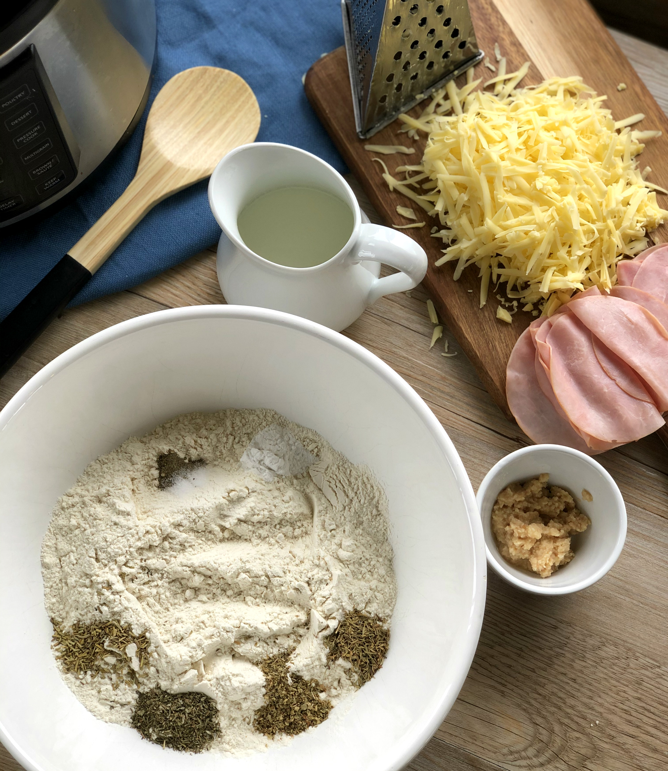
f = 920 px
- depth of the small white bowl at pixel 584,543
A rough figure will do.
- About 505 mm.
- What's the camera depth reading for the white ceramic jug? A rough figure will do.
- About 485 mm from the camera.
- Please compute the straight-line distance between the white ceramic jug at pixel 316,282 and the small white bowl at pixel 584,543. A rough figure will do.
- 204 mm
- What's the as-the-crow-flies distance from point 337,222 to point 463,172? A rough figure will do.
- Around 77 mm, point to point.
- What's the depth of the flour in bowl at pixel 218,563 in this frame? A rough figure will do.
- Looks like 463 mm.
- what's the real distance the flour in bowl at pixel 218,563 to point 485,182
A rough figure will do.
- Around 252 mm, point to point.
